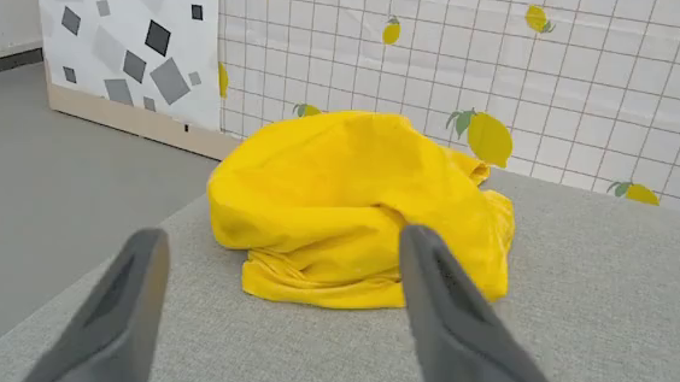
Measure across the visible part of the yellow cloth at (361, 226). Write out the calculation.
Real size ≈ 12.3 cm
Edges: (361, 113), (361, 307)
Apparent size = 307 − 113 = 194 px
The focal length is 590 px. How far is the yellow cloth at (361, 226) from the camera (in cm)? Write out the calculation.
Distance = focal length × real size ÷ apparent size = 590 × 12.3 ÷ 194 = 37.4 cm
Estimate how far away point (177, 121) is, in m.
1.387
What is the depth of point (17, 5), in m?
1.860
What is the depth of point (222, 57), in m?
1.249
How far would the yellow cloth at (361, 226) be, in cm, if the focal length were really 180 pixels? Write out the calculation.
Distance = focal length × real size ÷ apparent size = 180 × 12.3 ÷ 194 = 11.4 cm
